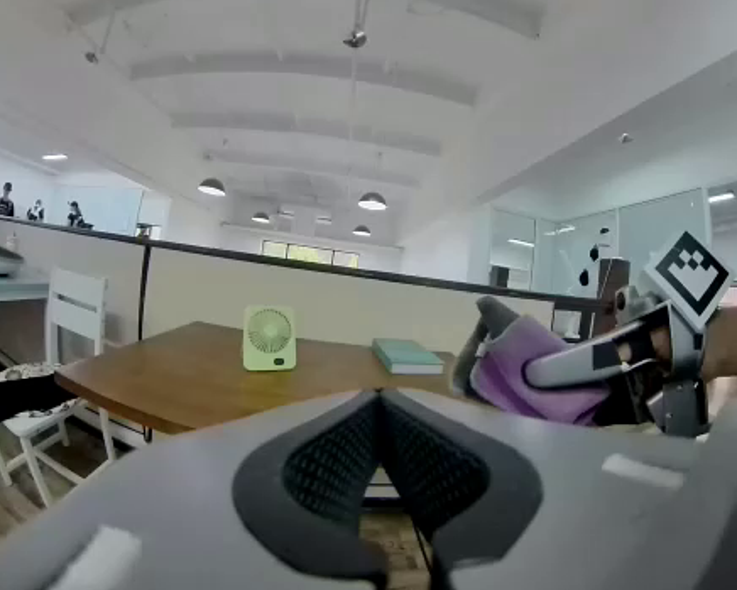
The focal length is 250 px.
### How do the fan seen at x=269, y=340 and point x=572, y=70 compare, which is closer to the camera? Return JSON.
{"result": "fan seen at x=269, y=340"}

### Say whether point x=551, y=134 is located less than 3 m from the camera that shot this. Return JSON.
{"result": true}

### Distance from camera: which is greater, point x=480, y=112 or point x=538, y=107? Return JSON.
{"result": "point x=480, y=112"}

### Which has the lower depth value, point x=196, y=386 or point x=311, y=185? Return JSON.
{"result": "point x=196, y=386"}

### Can you tell how far point x=335, y=125 is from the camera? Report lengths in metres. Return JSON.
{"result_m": 3.89}

